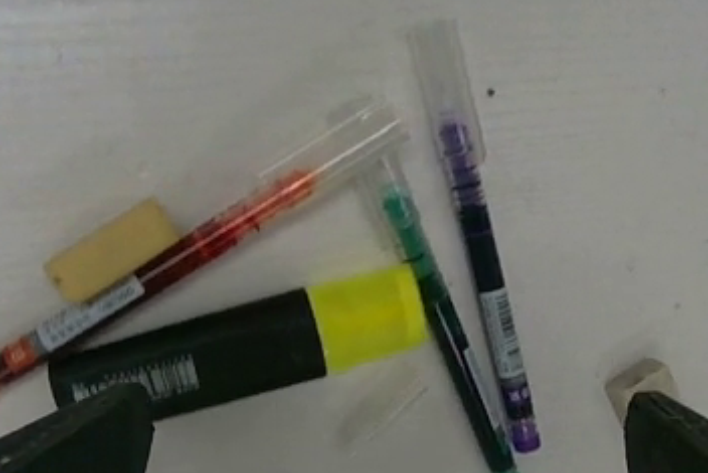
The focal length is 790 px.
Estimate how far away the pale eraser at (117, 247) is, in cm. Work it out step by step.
True size ≈ 3.2 cm
Endpoints: (57, 287), (167, 216)
Apparent size = √((167 − 57)² + (287 − 216)²) = 131 px
Depth = focal length × true size / apparent size = 790 × 3.2 / 131 = 19.3 cm
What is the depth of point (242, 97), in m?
0.22
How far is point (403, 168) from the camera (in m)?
0.24
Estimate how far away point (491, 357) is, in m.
0.26
